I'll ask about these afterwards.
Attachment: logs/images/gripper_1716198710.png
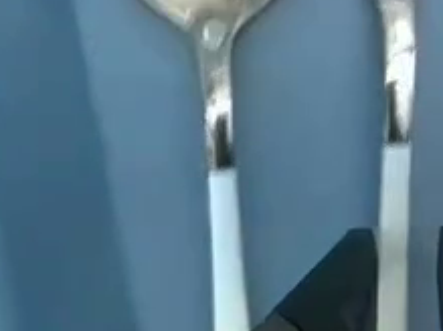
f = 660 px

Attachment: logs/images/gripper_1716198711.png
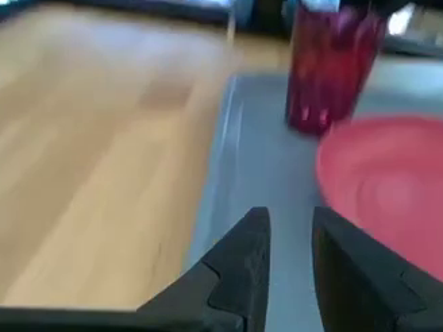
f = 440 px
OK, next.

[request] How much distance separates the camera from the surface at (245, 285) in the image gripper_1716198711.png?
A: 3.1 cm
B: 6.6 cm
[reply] B
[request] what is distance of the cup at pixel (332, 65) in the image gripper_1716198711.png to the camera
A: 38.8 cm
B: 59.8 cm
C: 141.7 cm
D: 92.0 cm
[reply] A
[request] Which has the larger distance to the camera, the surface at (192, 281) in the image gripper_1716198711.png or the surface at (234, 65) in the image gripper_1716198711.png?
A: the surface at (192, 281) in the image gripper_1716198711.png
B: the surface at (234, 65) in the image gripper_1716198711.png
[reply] B
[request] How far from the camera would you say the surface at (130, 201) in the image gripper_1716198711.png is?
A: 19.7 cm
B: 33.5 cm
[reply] B
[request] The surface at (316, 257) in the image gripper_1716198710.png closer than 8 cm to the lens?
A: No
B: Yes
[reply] A
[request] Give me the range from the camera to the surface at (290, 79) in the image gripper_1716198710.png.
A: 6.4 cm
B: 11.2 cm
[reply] B
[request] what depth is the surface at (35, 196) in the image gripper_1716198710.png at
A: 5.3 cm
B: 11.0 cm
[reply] B
